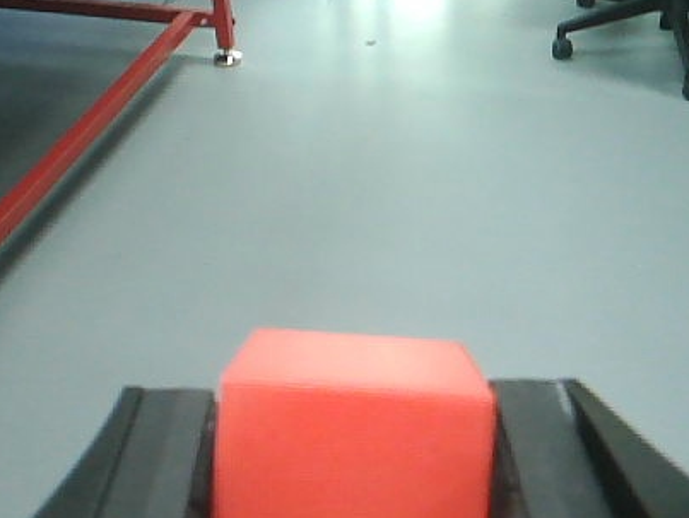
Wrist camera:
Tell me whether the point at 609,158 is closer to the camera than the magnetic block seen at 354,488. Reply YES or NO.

NO.

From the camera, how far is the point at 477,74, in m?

I'd estimate 2.254m.

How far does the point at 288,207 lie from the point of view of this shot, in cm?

180.1cm from the camera.

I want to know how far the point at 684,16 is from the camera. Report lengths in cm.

I'd estimate 223.0cm.

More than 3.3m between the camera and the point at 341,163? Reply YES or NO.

NO.

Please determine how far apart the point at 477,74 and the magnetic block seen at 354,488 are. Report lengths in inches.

Roughly 88.4in.

